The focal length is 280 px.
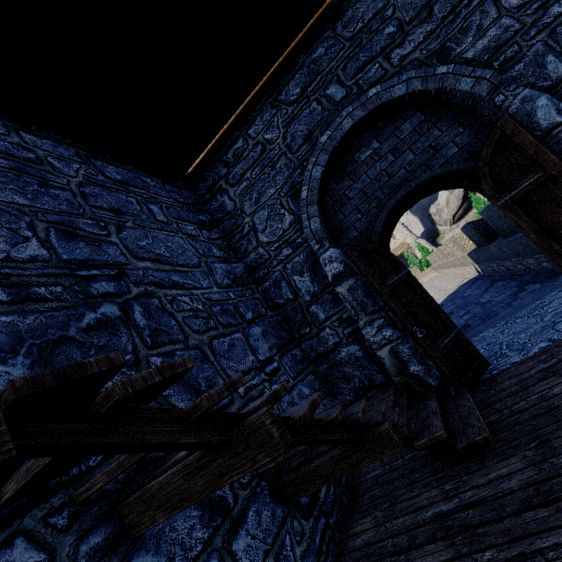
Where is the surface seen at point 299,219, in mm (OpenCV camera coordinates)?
(317, -1090, 4949)

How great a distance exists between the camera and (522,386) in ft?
10.5

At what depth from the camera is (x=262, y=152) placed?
17.1 feet

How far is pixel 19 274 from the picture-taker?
2201mm

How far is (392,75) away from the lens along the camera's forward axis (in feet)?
14.1

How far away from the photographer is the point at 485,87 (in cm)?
375

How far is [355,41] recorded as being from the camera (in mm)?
4504

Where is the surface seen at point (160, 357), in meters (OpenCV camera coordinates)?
(-1.15, 0.73, 2.68)

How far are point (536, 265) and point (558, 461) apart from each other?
6.18 metres

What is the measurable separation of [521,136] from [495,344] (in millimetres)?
3151

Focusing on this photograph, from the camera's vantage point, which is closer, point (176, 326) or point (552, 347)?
point (176, 326)

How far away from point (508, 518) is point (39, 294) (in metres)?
3.84

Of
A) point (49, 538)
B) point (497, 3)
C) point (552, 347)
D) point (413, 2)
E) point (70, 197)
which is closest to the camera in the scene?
point (49, 538)

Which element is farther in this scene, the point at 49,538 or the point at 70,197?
the point at 70,197

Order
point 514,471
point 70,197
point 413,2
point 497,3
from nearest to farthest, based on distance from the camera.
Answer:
point 514,471 → point 70,197 → point 497,3 → point 413,2

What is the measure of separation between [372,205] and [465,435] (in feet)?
11.4

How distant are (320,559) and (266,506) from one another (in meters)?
0.73

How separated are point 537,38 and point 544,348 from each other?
13.0ft

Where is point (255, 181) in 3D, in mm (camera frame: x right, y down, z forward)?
(-488, -1876, 5289)

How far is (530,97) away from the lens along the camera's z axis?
11.4 feet

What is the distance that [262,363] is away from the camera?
3875mm

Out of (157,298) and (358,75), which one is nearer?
(157,298)
